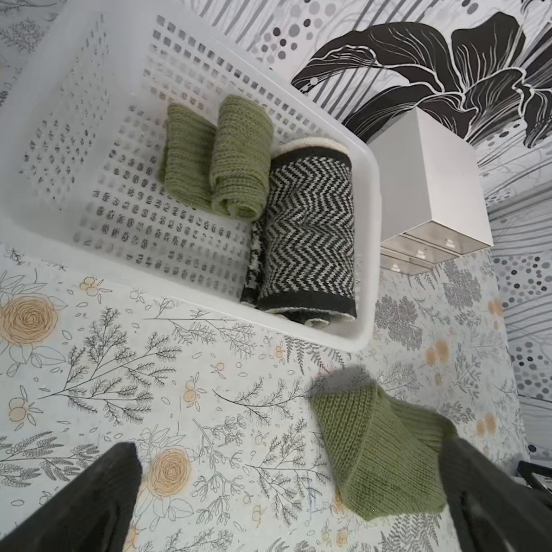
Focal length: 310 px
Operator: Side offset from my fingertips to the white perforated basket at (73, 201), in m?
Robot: Left 0.208 m
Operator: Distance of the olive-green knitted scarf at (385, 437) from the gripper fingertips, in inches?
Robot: 16.0 in
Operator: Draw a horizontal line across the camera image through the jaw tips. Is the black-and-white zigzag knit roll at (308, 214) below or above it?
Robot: Above
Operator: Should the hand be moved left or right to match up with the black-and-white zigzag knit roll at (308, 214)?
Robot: Right
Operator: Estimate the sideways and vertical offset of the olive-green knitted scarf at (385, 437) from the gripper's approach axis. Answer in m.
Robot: Right 0.142 m / down 0.300 m
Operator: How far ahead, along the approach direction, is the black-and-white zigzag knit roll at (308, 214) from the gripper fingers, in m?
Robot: 0.293 m
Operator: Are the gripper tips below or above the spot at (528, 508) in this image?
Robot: Above
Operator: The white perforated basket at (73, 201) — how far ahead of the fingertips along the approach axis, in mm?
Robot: 245 mm
